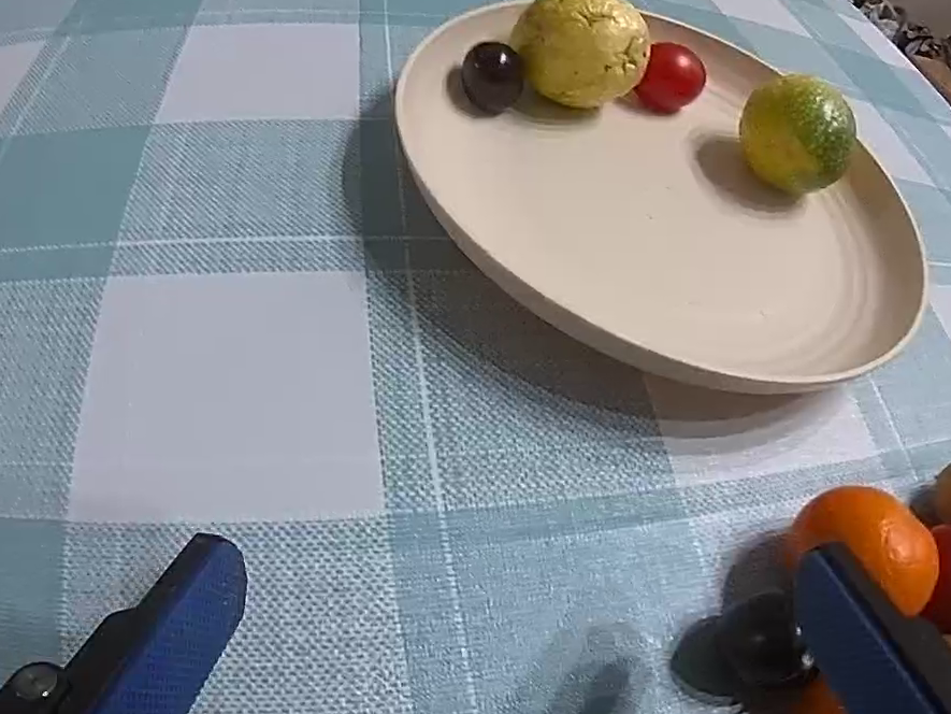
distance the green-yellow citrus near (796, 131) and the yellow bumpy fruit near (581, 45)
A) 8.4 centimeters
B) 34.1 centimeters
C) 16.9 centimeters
A)
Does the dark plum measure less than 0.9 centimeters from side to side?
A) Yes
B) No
B)
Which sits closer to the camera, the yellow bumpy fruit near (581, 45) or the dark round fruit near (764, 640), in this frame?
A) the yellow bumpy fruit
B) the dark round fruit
B)
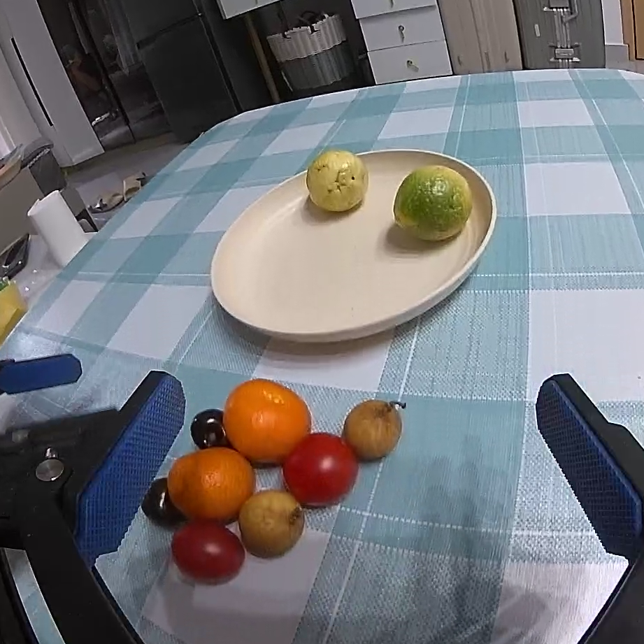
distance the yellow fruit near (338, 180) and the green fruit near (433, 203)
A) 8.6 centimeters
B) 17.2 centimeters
A)
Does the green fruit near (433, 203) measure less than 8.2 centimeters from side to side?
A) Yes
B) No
A)
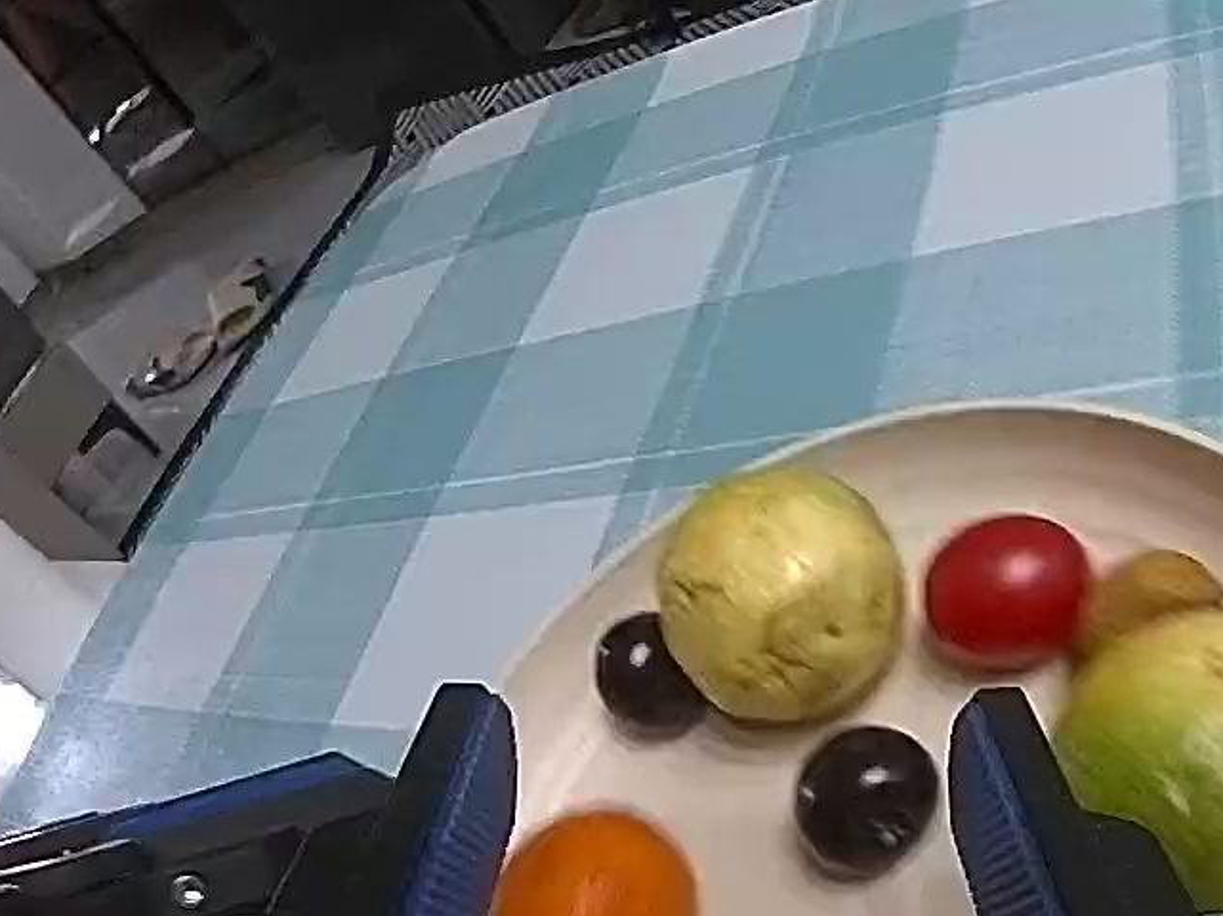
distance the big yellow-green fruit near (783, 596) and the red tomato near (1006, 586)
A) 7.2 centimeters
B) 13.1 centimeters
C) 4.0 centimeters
C)
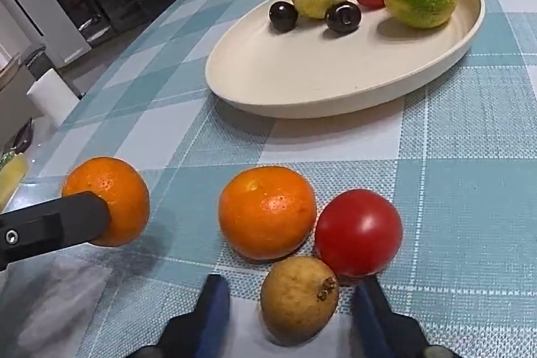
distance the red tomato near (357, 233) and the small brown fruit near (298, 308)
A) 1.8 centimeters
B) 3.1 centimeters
B)
